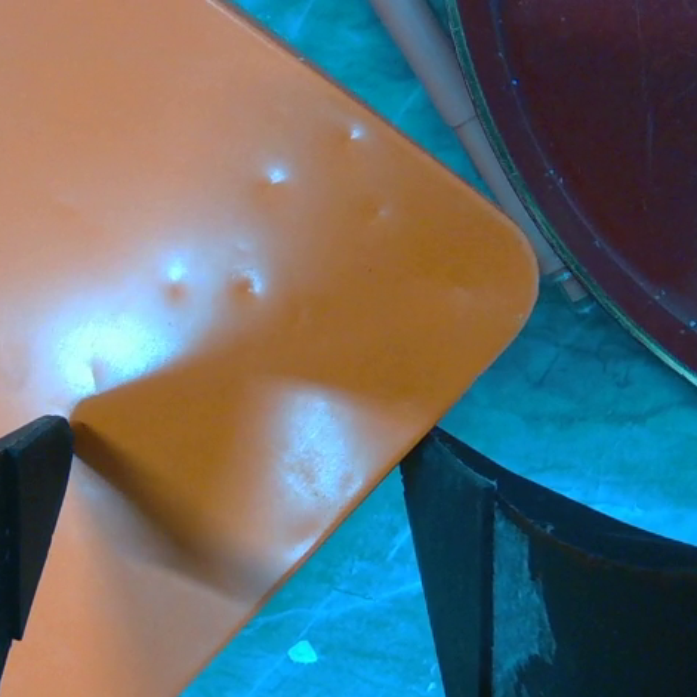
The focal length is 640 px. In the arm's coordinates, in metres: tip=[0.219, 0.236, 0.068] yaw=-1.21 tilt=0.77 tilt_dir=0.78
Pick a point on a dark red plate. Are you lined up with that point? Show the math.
Dark red plate: pixel (677, 111)
Where the gripper would land if it went straight down: (234, 432)
Gap right in the image ≈ 0.093 m
Gap up in the image ≈ 0.075 m
Image right, in the arm's axes = (cos(yaw), sin(yaw)) = (cos(-1.21), sin(-1.21)) = (0.353, -0.936)
Image up, in the arm's axes = (-sin(yaw), cos(yaw)) = (0.936, 0.353)
Move = gap right × image right + gap up × image up = 0.093 × (0.353, -0.936) + 0.075 × (0.936, 0.353) = (0.103, -0.061) m
New position = tip + move = (0.219, 0.236) + (0.103, -0.061) = (0.322, 0.175) m
Length of the move = √(0.103² + (-0.061)²) = 0.120 m
Lined up (within 0.02 m)? 0.120 ≥ 0.02, so no
